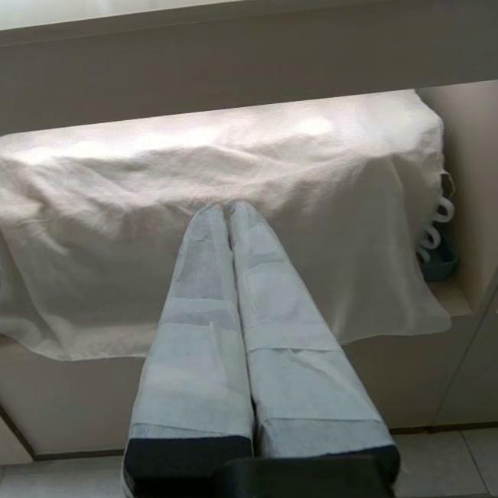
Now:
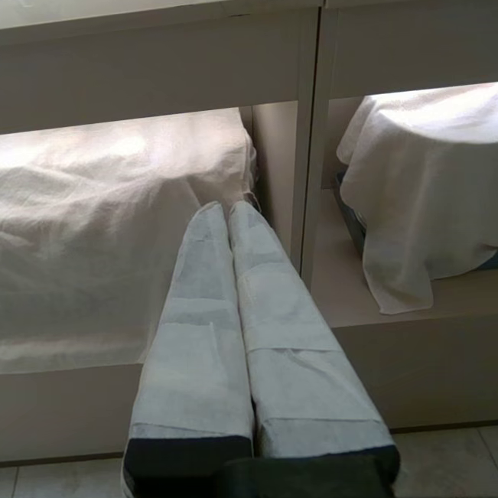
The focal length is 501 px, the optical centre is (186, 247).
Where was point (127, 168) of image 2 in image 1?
[319, 148]
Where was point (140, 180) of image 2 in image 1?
[339, 159]
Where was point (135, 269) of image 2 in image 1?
[328, 250]
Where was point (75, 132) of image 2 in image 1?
[249, 113]
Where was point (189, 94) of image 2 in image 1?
[485, 62]
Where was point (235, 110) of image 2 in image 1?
[415, 91]
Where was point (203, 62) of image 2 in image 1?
out of view
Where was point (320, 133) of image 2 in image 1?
out of view
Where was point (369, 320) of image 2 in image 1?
out of view
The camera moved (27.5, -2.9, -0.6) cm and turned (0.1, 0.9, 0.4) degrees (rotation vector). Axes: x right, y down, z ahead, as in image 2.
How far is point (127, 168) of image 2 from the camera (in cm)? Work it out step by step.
Match in image 1: (319, 148)
Lens distortion: small
With the camera's turn undone = (319, 148) rotated by (-0.1, -0.9, -0.4) degrees = (310, 148)
Disparity in x = 310 - 127 = 183 px
Pixels from centre = 310 - 186 = 124 px
Depth = (focal length × move right - pixels from centre × move ahead) / disparity = (501 × 27.5 - 124 × (-0.6)) / 183 = (13777.5 - (-74.4)) / 183 = 13851.9 / 183 = 75.7 cm
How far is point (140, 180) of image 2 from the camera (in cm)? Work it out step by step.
Match in image 1: (339, 159)
Lens distortion: small
With the camera's turn undone = (339, 159) rotated by (-0.1, -0.9, -0.4) degrees = (330, 159)
Disparity in x = 330 - 140 = 190 px
Pixels from centre = 330 - 186 = 144 px
Depth = (focal length × move right - pixels from centre × move ahead) / disparity = (501 × 27.5 - 144 × (-0.6)) / 190 = (13777.5 - (-86.4)) / 190 = 13863.9 / 190 = 73.0 cm
